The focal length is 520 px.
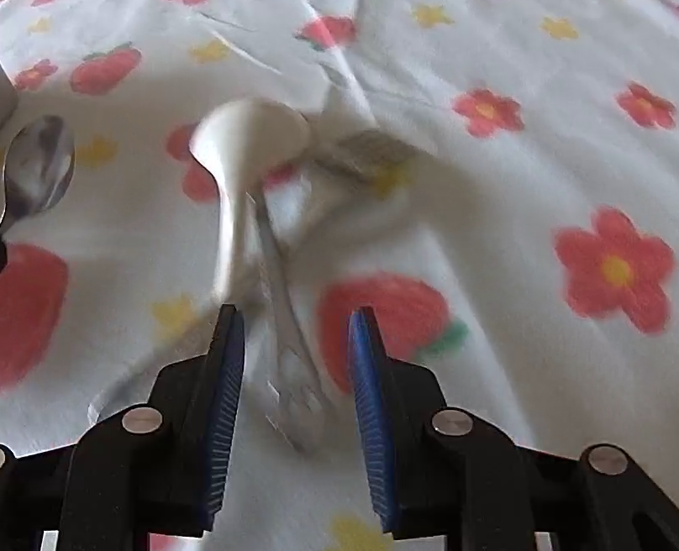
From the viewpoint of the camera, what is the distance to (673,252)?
187 mm

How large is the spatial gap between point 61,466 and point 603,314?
0.585 feet

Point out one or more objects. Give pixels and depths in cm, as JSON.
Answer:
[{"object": "strawberry-and-flower tablecloth", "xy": [552, 101], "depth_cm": 23.6}]

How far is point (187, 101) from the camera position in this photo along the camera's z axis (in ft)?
0.84

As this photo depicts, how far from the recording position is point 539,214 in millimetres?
202

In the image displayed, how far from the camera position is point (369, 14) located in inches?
11.25

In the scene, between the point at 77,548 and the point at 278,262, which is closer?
the point at 77,548

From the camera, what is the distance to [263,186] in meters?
0.22

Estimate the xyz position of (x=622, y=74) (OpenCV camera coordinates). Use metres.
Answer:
(0.163, -0.106, 0.245)

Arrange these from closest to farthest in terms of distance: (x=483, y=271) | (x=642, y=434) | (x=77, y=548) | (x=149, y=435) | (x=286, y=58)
(x=77, y=548) → (x=149, y=435) → (x=642, y=434) → (x=483, y=271) → (x=286, y=58)

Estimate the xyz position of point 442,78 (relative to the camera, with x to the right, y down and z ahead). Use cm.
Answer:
(5.4, -9.9, 24.9)

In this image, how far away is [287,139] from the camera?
21.3 centimetres

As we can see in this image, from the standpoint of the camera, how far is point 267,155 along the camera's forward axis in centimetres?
20.6

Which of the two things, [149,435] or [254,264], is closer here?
[149,435]

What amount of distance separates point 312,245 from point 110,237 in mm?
90

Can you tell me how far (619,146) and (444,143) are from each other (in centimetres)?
8.9

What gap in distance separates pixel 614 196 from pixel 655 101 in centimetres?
8.3

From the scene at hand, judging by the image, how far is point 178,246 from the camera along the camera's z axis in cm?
20.6
